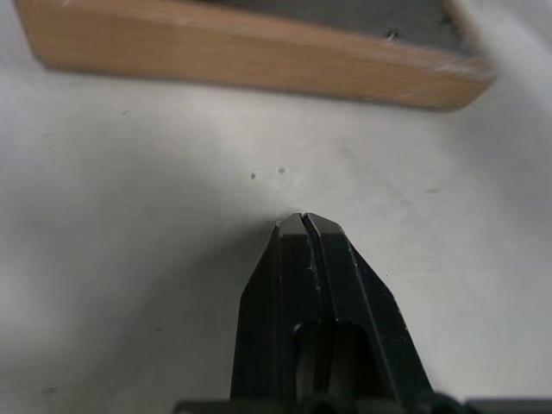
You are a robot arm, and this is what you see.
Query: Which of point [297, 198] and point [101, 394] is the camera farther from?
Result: point [297, 198]
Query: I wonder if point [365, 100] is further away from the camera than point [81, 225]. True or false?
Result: True
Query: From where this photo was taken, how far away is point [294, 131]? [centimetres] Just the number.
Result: 11.5
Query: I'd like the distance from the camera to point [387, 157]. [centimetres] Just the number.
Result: 12.7
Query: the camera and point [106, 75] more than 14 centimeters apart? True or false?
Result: False
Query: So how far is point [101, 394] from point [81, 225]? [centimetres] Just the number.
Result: 4.0
